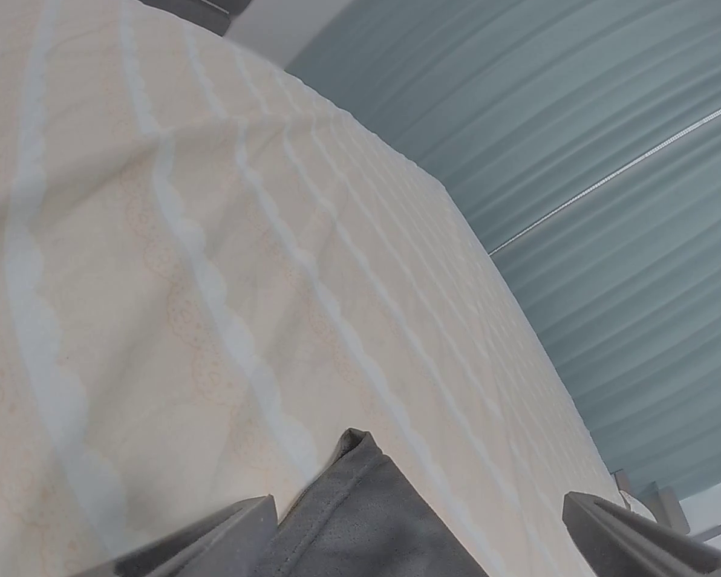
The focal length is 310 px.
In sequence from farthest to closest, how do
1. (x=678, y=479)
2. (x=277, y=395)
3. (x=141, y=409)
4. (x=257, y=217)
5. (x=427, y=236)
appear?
(x=678, y=479), (x=427, y=236), (x=257, y=217), (x=277, y=395), (x=141, y=409)

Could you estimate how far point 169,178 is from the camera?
0.16 metres

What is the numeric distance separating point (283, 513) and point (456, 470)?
0.14 m

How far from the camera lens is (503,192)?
1.27m

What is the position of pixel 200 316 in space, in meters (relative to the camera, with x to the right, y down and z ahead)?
(-0.069, 0.010, 0.130)

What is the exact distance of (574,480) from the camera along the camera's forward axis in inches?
15.67

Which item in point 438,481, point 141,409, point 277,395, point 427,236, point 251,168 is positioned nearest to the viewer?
point 141,409

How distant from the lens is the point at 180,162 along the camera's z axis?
17.3 cm

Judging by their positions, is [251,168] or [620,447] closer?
[251,168]

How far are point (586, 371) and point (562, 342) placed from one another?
0.18 meters

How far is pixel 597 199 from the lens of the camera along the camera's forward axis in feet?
3.52

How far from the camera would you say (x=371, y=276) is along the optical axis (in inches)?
10.47

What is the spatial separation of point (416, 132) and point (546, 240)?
2.596 ft

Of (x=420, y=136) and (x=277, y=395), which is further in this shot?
(x=420, y=136)

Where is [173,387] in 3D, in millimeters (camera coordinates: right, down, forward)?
(-69, 33, 103)

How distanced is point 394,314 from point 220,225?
0.15 meters

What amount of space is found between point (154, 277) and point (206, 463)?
0.08 meters

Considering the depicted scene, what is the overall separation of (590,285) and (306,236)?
1.33 metres

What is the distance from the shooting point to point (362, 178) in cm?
41.2

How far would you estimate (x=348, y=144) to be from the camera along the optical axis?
1.509ft

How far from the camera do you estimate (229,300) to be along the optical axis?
0.478 ft

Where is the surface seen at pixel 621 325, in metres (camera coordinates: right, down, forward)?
(1.105, 0.118, 1.048)
